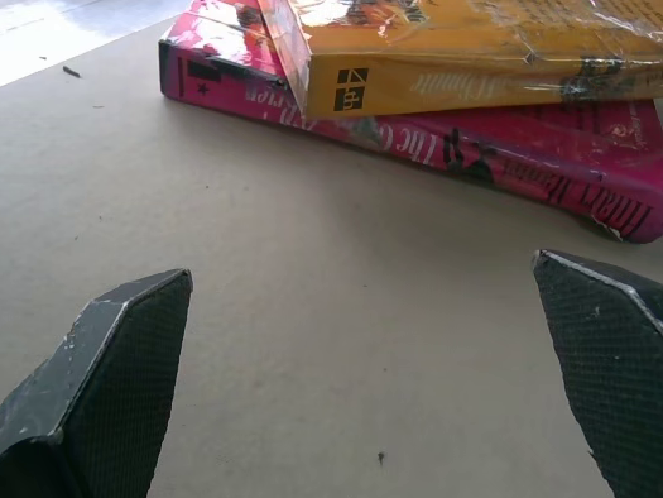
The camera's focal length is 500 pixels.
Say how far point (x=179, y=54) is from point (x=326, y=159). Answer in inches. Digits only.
3.1
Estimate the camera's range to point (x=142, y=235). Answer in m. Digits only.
0.178
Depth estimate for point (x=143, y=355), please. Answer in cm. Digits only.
7.5
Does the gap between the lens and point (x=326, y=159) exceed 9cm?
Yes.
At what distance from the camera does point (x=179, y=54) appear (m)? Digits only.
0.216
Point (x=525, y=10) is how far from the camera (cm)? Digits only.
22.2
